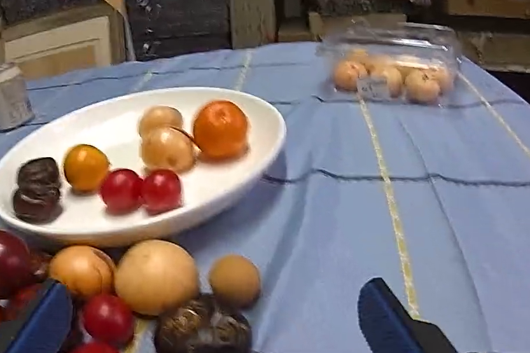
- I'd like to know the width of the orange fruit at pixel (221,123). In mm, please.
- It measures about 46 mm.
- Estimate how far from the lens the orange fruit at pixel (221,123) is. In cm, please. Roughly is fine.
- Estimated at 32 cm.
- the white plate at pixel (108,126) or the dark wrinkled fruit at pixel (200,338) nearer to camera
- The dark wrinkled fruit.
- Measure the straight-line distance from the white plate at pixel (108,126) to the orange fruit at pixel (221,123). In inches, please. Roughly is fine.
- Best guess: 6 in.
